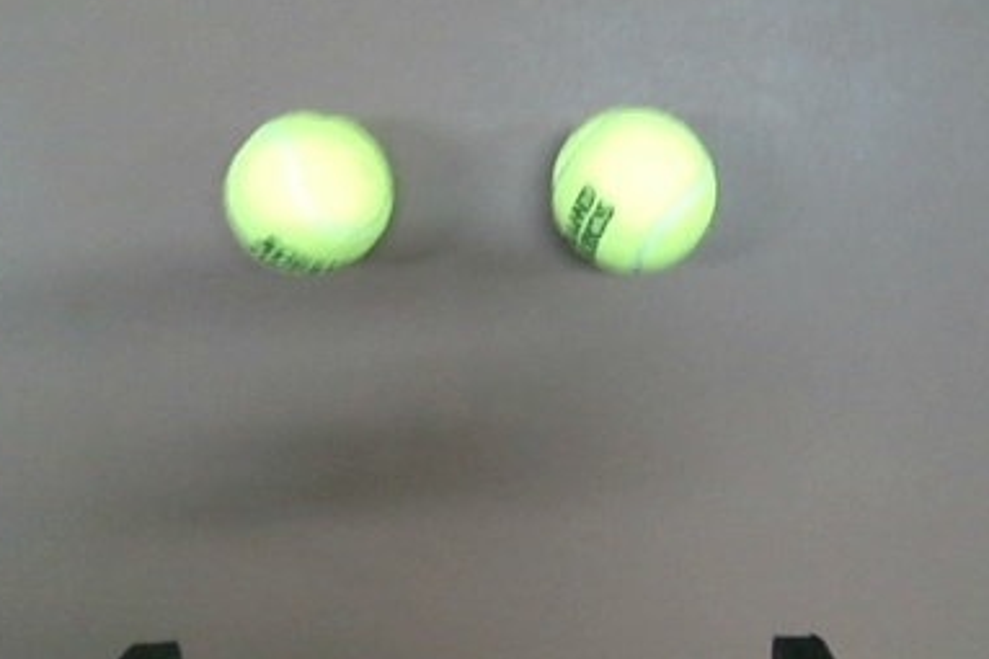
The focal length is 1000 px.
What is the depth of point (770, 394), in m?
0.47
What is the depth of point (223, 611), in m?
0.48
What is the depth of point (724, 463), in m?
0.47
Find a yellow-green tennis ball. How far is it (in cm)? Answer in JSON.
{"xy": [633, 179], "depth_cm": 39.9}
